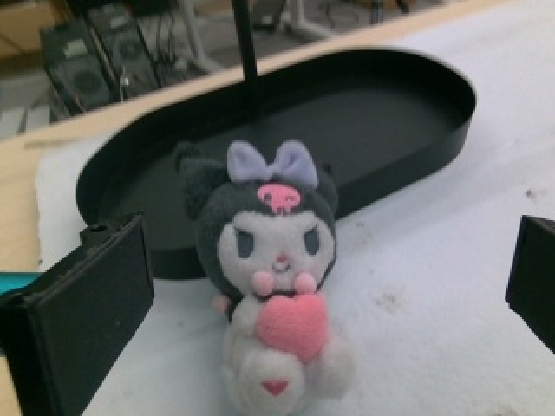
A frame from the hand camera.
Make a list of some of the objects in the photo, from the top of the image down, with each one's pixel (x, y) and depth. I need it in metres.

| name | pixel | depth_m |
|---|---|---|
| black speaker | [120, 39] | 1.391 |
| black speaker | [73, 66] | 1.218 |
| black oval tray | [380, 120] | 0.313 |
| black and white plush toy | [266, 238] | 0.152 |

